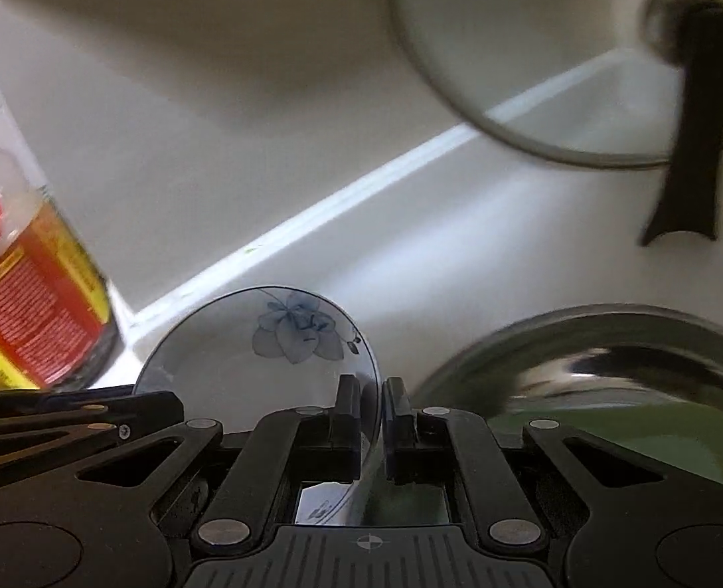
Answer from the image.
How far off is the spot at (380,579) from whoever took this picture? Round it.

2 inches

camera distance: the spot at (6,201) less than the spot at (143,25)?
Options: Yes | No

No

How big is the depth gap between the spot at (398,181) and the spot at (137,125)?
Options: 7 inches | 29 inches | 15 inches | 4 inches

4 inches

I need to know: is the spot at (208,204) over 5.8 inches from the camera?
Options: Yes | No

Yes

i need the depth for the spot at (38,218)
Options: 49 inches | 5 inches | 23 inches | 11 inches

11 inches

